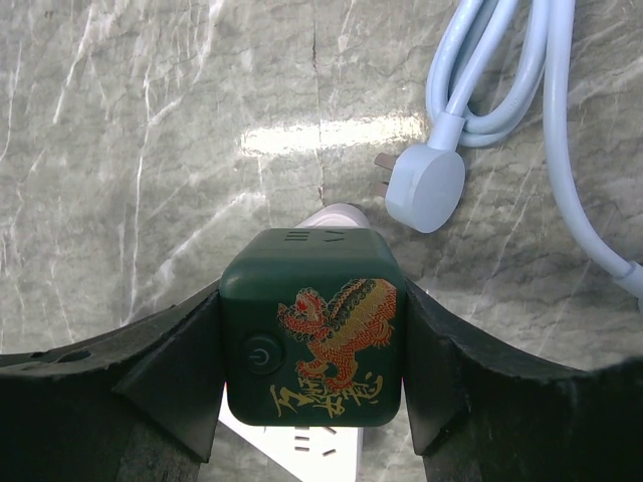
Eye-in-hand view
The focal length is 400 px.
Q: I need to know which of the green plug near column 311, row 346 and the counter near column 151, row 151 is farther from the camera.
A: The counter.
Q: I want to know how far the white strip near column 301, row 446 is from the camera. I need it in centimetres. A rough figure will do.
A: 19 centimetres.
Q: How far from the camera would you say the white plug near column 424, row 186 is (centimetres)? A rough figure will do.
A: 16 centimetres.
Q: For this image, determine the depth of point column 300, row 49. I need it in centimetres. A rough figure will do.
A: 20 centimetres.
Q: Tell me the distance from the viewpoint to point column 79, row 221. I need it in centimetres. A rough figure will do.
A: 28 centimetres.
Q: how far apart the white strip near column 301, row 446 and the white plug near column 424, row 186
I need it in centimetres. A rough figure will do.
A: 13 centimetres.
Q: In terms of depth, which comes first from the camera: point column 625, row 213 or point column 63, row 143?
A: Point column 625, row 213.
